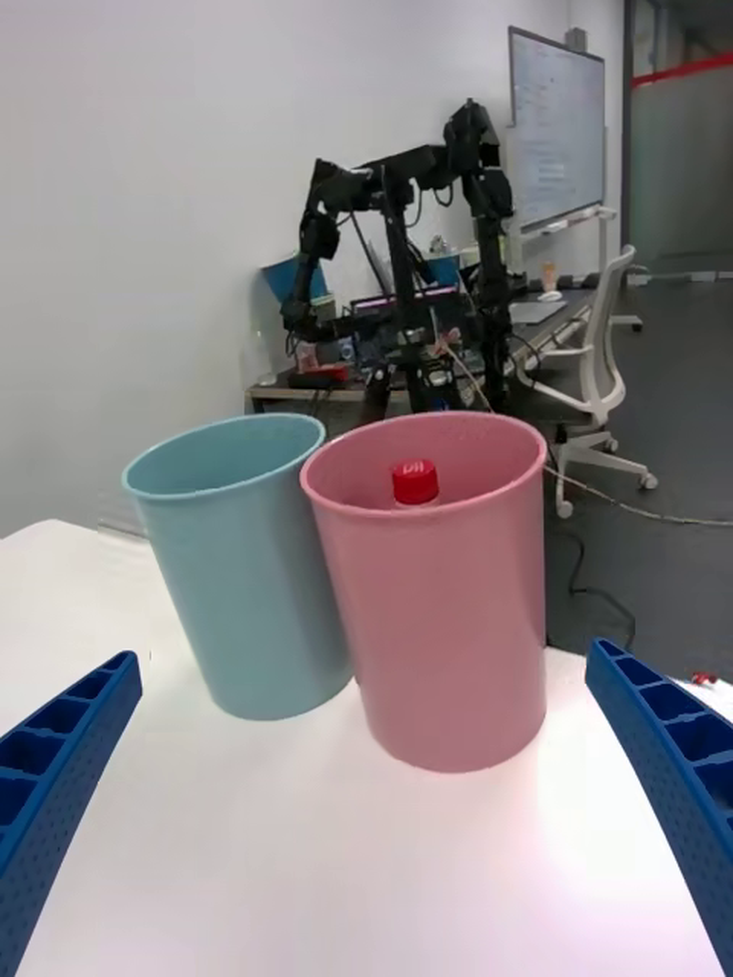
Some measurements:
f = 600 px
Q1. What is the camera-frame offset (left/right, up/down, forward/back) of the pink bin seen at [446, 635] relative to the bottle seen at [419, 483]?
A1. Right by 1.5 centimetres, down by 9.6 centimetres, back by 2.1 centimetres.

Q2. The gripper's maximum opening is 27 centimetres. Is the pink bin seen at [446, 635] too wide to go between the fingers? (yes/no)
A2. No.

